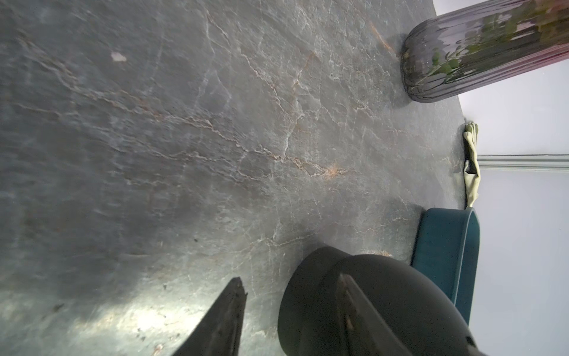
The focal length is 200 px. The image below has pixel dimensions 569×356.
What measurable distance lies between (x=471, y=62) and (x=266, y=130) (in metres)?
0.27

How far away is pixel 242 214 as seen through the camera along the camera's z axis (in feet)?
0.46

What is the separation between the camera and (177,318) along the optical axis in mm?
117

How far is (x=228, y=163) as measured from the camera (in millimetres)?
132

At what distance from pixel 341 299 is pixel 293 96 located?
5.31 inches

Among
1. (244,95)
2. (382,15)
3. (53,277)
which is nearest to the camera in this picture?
(53,277)

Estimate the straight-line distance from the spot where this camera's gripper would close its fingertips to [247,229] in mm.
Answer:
57

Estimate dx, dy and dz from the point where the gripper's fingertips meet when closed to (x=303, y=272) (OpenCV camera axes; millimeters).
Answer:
(14, 28, 77)

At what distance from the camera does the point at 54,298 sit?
0.09 metres

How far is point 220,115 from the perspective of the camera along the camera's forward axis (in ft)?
0.42

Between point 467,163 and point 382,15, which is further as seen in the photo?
point 467,163

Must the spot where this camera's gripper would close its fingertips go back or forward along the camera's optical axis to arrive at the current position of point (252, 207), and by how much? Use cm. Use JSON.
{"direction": "forward", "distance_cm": 5.0}

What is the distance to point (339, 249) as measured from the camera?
0.21 metres

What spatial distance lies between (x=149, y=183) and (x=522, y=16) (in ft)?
1.20

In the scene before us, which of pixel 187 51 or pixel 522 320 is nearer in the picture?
pixel 187 51

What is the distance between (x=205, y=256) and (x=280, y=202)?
0.06m

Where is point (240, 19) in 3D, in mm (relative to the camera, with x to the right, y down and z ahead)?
(-31, -96, 131)

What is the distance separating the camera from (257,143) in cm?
14.4

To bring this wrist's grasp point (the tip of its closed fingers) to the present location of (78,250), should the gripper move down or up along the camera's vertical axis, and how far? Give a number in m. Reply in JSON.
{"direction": "up", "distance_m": 0.019}

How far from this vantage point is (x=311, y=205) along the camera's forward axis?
0.599ft

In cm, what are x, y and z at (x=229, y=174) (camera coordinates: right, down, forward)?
(-3.8, -0.1, 13.3)

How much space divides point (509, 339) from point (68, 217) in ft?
2.99

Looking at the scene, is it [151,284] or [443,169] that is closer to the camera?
[151,284]

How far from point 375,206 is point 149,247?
239 mm

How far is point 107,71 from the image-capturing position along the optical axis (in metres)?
0.09

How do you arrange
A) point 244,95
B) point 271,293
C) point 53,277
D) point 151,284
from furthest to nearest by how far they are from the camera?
point 271,293
point 244,95
point 151,284
point 53,277

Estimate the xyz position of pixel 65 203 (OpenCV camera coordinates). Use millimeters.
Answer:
(-96, 11, 87)
